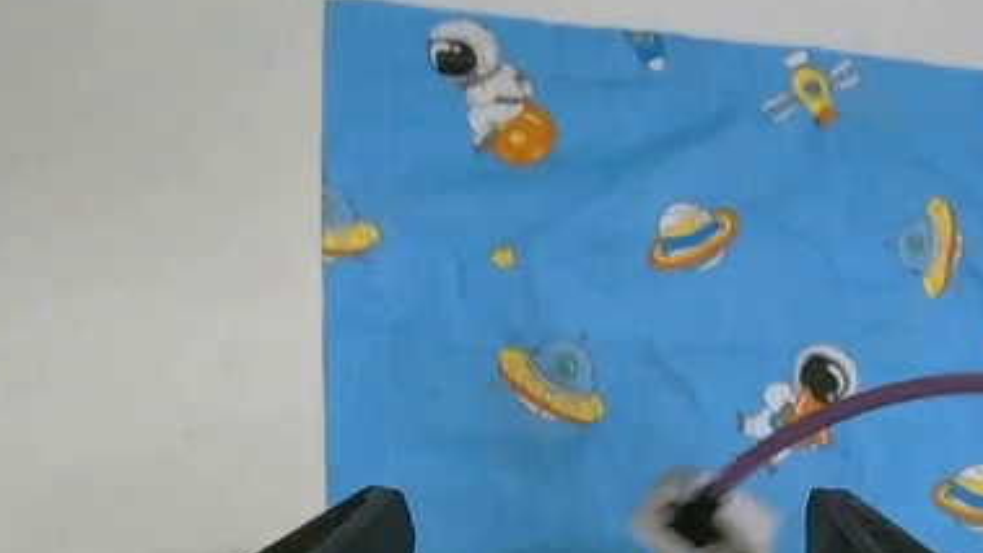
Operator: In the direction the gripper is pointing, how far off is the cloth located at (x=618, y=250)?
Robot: about 301 mm
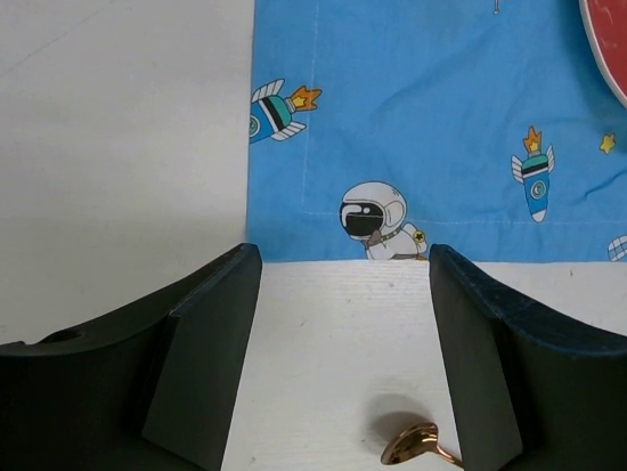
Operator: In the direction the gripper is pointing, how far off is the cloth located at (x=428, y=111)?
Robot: about 103 mm
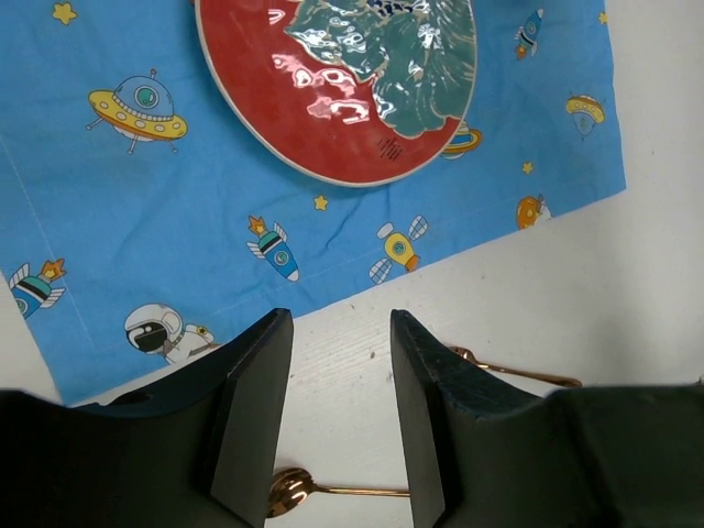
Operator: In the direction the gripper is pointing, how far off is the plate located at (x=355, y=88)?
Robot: about 227 mm
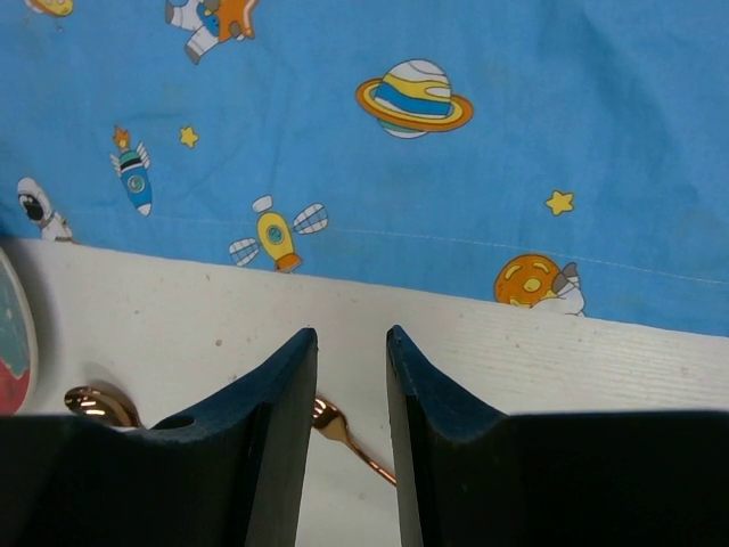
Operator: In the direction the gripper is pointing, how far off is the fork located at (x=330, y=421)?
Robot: about 36 mm
